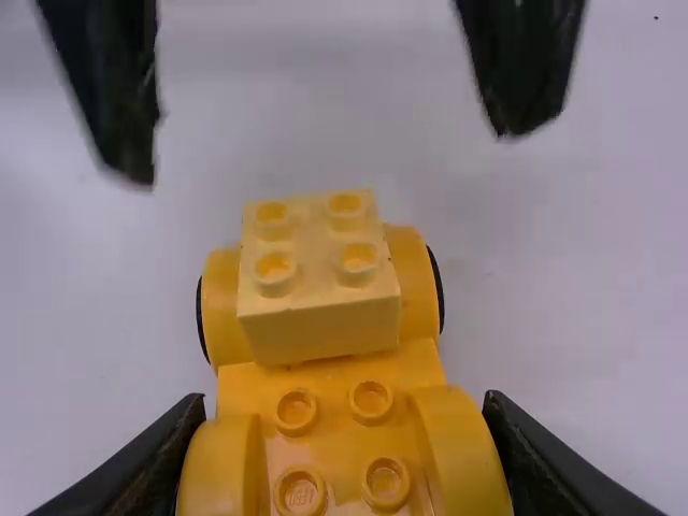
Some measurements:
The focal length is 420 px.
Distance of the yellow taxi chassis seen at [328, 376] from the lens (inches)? 3.7 in
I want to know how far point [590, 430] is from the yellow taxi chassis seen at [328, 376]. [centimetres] 6.8 cm
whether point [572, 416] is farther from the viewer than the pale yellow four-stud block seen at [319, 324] Yes
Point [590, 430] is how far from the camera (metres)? 0.105 m
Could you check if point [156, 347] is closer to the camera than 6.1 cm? No
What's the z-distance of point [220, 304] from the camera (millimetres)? 97 mm
